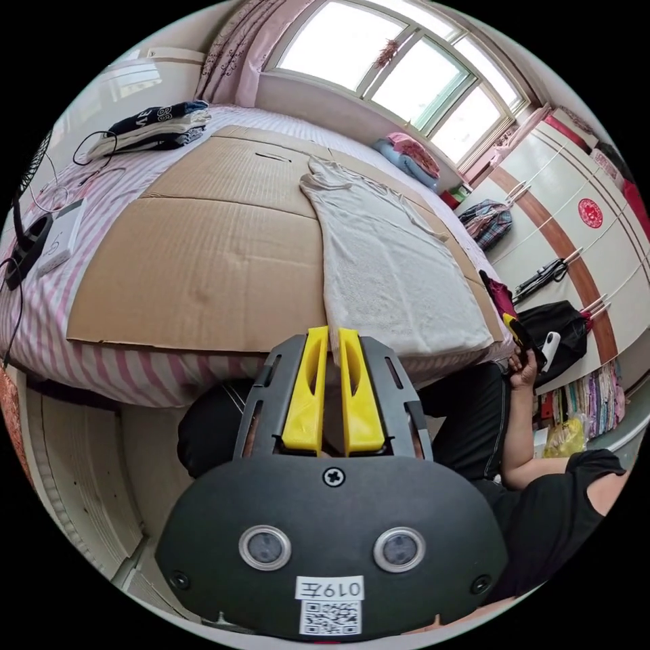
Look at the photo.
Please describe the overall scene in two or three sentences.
The photo shows a bedroom through a fisheye lens, with a gripper in the foreground facing a bed covered in striped bedding. A white garment lies spread on flattened cardboard on the bed, and a stack of folded clothes sits at the far left. A window with curtains is behind the bed, a wardrobe with hanging items stands to the right, and a person in dark clothing is partly visible at the lower right.
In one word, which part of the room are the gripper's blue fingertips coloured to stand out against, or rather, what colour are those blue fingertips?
Yellow
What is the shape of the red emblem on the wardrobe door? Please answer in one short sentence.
The red emblem is round.
Camera distance of the white t-shirt at (386, 264), in millimeters? Just the number.
490
